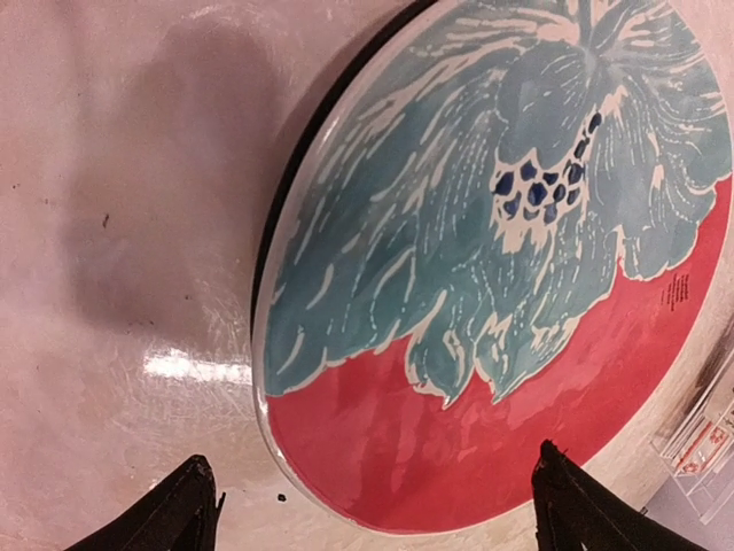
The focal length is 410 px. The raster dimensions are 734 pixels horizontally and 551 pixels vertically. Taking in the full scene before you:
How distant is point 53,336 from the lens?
93mm

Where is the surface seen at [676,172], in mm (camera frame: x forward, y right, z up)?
(127, 124, 42)

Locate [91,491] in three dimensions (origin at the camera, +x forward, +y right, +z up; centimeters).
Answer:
(11.9, -11.1, -8.6)

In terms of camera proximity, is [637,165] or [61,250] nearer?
[61,250]

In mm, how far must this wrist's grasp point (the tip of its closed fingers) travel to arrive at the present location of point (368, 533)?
135

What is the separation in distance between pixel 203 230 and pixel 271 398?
0.047m

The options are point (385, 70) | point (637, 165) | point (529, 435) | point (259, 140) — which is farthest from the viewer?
point (529, 435)

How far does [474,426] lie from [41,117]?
0.557 ft

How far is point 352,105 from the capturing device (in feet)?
0.220

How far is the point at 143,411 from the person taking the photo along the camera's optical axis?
11.4 centimetres

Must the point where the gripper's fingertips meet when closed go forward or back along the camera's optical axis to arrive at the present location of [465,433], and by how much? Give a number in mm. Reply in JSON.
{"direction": "forward", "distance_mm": 48}

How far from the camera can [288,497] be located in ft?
0.512

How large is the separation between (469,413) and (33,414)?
0.512 ft

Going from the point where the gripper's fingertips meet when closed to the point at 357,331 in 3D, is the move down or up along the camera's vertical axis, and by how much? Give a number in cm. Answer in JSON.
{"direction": "up", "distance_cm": 3.7}

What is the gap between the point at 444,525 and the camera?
5.60 inches

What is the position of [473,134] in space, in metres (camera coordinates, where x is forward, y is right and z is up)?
(0.088, 0.024, 0.033)

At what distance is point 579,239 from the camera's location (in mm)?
124

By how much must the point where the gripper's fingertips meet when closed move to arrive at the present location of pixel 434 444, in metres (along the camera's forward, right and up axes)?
(0.041, 0.022, -0.009)

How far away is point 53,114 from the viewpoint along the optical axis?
72 millimetres

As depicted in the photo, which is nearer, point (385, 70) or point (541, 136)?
point (385, 70)

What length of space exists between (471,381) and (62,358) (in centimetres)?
13.4

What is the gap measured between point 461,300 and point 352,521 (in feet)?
0.262

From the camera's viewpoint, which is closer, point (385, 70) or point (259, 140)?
point (385, 70)

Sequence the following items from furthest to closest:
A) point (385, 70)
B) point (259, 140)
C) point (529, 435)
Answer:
point (529, 435) → point (259, 140) → point (385, 70)

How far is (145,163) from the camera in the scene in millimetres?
87

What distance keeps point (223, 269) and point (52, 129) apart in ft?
0.198

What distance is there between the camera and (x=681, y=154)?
0.123 meters
